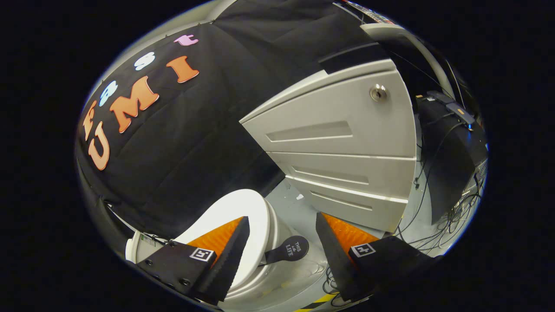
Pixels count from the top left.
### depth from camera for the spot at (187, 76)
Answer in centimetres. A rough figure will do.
66 cm

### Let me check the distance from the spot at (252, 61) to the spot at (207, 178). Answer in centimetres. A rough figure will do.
115 cm

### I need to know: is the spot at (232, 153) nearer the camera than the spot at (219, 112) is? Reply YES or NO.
NO

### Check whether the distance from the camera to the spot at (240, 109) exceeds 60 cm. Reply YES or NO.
YES

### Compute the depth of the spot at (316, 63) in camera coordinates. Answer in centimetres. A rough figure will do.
75 cm

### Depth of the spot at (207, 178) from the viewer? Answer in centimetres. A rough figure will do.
95 cm

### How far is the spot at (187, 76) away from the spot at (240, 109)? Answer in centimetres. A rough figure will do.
55 cm

